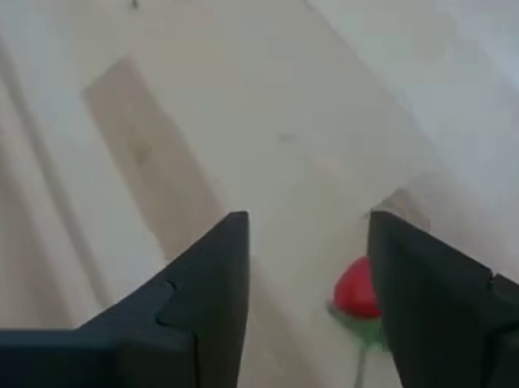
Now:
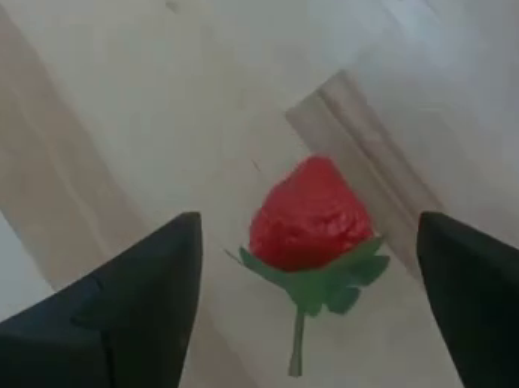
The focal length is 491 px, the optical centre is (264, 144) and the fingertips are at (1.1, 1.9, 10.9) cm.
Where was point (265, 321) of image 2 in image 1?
[339, 351]
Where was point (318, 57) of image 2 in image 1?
[386, 178]
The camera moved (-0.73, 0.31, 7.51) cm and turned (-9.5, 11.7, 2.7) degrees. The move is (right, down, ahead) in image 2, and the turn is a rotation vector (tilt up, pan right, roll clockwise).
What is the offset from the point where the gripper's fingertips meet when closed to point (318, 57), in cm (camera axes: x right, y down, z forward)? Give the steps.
Match in image 1: (386, 178)
Lens distortion: small
Corrected for the turn = (386, 178) rotated by (9.5, -11.7, -2.7) degrees = (283, 93)
Parallax in y = 93 − 57 = 36 px
Pixels from centre = 93 − 144 = -51 px
Depth = (focal length × move down − pixels from centre × move ahead) ÷ parallax = (491 × 0.31 − (-51) × 7.51) ÷ 36 = (152.21 − (-383.01)) ÷ 36 = 535.22 ÷ 36 = 14.9 cm
Right of the camera = (x − centre x) × depth ÷ focal length = (318 − 264) × 14.9 ÷ 491 = 1.6 cm
Down from the camera = (y − centre y) × depth ÷ focal length = (57 − 144) × 14.9 ÷ 491 = -2.6 cm
From the fingertips = (right, down, depth) − fingertips = (1.6, -2.6, 14.9) − (1.1, 1.9, 10.9) = (0.5, -4.5, 4.0) cm
Would closing now pinch that exact spot? no
